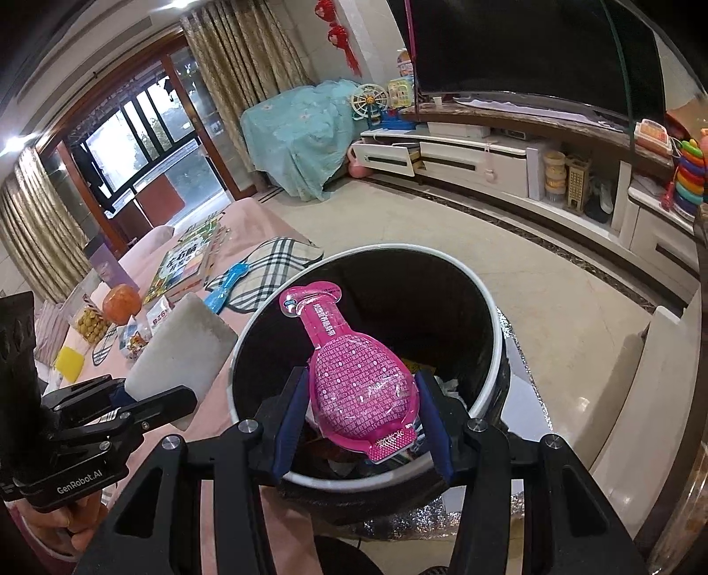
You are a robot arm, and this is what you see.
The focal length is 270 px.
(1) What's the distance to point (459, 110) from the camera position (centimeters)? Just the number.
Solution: 88.6
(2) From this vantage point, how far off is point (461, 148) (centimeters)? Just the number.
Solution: 97.3
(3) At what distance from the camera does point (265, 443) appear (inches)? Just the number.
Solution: 2.7
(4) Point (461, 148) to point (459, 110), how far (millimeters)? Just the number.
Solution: 178
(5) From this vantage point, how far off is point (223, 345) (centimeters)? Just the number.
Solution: 15.8
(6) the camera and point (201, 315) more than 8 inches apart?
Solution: no
